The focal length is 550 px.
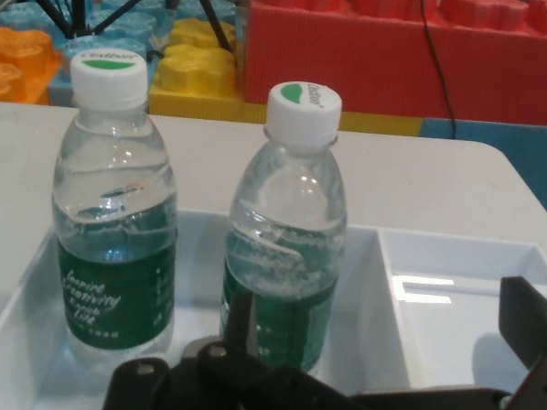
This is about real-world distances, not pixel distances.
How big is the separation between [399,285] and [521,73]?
0.709 metres

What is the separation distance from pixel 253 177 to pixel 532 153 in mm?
852

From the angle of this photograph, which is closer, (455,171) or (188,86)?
(455,171)

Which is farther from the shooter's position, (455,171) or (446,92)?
(446,92)

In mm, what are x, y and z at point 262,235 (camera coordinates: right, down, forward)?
(-5, 14, 255)

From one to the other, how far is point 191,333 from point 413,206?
26.0 cm

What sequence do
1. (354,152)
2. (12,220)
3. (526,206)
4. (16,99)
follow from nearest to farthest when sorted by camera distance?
(12,220) < (526,206) < (354,152) < (16,99)

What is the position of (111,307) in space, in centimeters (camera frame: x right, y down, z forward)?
(-8.3, 5.3, 28.6)

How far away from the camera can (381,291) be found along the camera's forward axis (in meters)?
0.324

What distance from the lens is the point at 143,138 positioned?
0.257 meters

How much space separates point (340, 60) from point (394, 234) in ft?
1.852

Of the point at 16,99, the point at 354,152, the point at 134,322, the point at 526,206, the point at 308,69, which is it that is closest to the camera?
the point at 134,322

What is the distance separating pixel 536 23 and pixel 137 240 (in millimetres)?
854

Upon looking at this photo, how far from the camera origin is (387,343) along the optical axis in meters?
0.302

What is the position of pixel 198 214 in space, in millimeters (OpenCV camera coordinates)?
(-47, 6, 343)

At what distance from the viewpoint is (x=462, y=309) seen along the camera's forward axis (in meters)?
0.304

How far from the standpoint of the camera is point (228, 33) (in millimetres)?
1046

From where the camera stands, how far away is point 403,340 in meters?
0.275

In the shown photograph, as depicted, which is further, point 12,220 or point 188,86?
point 188,86

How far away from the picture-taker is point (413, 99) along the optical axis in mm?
902

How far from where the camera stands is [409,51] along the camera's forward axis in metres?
0.857

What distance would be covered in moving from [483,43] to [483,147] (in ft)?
0.983

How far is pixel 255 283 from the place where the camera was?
0.875ft
